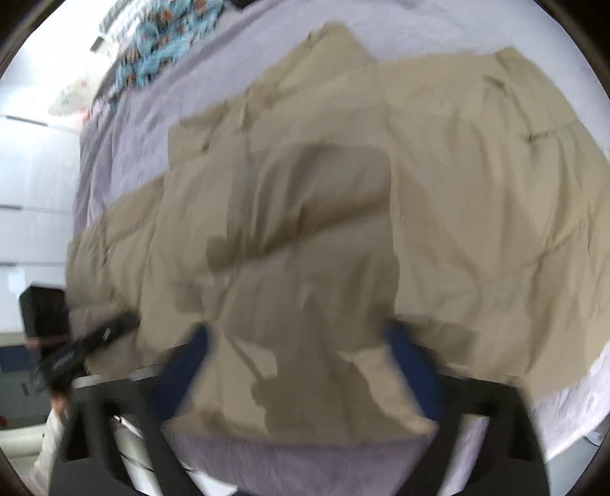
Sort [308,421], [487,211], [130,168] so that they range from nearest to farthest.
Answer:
[487,211], [308,421], [130,168]

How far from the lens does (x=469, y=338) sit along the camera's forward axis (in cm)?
12.0

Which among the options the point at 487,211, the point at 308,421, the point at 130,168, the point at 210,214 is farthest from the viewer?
the point at 130,168

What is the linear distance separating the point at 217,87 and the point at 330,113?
7.92 inches

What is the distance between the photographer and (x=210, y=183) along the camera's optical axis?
21.7 cm

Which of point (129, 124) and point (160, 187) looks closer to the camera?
point (160, 187)

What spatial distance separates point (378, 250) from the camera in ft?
0.51

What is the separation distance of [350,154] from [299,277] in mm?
101

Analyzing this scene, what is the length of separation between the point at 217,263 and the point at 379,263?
13.8cm

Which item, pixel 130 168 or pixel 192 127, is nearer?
pixel 192 127

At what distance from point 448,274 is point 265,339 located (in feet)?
0.47

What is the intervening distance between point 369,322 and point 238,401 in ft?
0.45

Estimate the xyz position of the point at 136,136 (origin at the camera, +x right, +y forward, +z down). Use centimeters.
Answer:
(-36.9, 36.7, -28.6)

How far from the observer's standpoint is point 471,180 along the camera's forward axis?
0.421ft

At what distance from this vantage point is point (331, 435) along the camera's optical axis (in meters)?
0.15

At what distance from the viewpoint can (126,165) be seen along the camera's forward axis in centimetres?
37.4

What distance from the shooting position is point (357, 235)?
0.16 m

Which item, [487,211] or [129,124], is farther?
[129,124]

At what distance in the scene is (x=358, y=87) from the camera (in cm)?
16.2

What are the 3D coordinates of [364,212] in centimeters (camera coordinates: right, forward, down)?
(4.2, 16.0, -3.8)

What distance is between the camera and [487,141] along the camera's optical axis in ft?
0.40

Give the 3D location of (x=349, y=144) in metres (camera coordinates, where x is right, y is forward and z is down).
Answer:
(0.035, 0.165, -0.094)

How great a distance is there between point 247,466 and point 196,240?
0.25 metres
